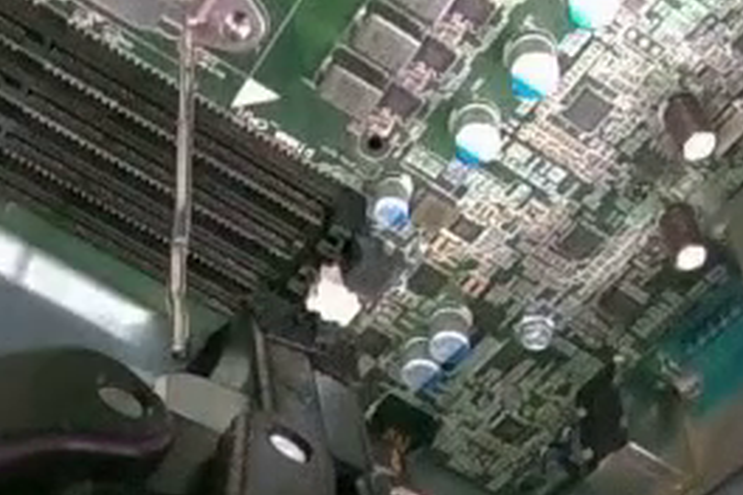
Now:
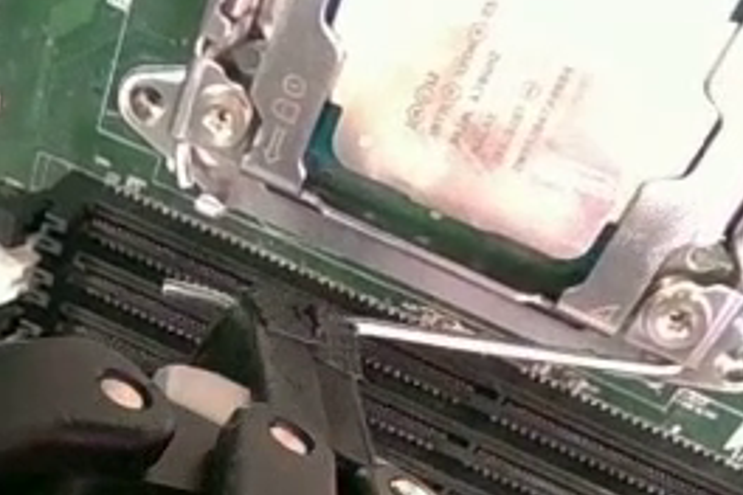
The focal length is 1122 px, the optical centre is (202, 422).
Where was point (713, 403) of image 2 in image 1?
[221, 63]
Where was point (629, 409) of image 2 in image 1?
[156, 64]
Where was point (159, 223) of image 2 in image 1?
out of view
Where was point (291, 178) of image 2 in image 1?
out of view
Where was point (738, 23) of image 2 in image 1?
out of view
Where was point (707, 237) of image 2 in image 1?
out of view
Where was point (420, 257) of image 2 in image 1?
out of view
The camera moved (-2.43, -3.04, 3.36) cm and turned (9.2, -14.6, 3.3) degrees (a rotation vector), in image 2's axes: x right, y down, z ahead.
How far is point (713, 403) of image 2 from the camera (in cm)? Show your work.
Match in image 1: (221, 63)
Lens distortion: small
With the camera's turn undone = (221, 63) rotated by (-9.2, 14.6, -3.3) degrees = (493, 237)
Disparity in x = 493 - 713 = -220 px
Pixels from centre = 493 - 202 = 291 px
Depth = (focal length · move right - pixels from centre · move ahead) / disparity = (1122 · (-2.43) - 291 · 3.36) / (-220) = (-2726.46 - 977.76) / (-220) = -3704.22 / (-220) = 16.8 cm
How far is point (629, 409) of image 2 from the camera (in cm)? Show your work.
Match in image 1: (156, 64)
Lens distortion: small
With the camera's turn undone = (156, 64) rotated by (-9.2, 14.6, -3.3) degrees = (427, 245)
Disparity in x = 427 - 629 = -202 px
Pixels from centre = 427 - 202 = 225 px
Depth = (focal length · move right - pixels from centre · move ahead) / disparity = (1122 · (-2.43) - 225 · 3.36) / (-202) = (-2726.46 - 756) / (-202) = -3482.46 / (-202) = 17.2 cm
